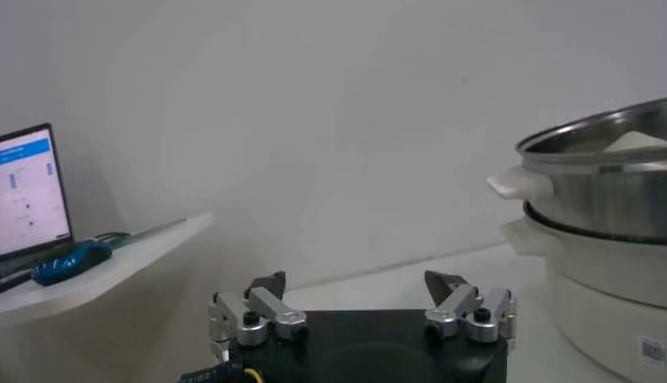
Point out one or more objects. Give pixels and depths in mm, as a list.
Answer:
- steamer [605,193]: 271 mm
- laptop screen [30,193]: 676 mm

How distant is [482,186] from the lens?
65.0cm

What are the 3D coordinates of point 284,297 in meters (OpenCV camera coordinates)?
(-0.100, 0.217, 0.707)

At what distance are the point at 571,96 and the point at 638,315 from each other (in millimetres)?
448

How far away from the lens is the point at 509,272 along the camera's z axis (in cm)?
55.7

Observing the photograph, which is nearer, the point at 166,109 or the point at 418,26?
the point at 418,26

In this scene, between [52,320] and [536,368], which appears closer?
[536,368]

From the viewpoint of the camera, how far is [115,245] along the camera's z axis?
53.2 cm

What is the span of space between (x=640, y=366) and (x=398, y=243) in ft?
1.414

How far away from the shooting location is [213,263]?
29.69 inches

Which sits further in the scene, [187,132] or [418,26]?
[187,132]

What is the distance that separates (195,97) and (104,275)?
1.358 ft

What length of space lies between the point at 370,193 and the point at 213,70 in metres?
0.383

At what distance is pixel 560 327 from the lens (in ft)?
1.235

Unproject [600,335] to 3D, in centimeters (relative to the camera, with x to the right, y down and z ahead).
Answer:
(24.6, 13.3, 31.1)

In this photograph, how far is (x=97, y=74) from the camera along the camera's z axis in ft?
2.303

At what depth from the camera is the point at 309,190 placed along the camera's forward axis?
2.282 ft

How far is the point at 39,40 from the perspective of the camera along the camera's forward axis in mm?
703
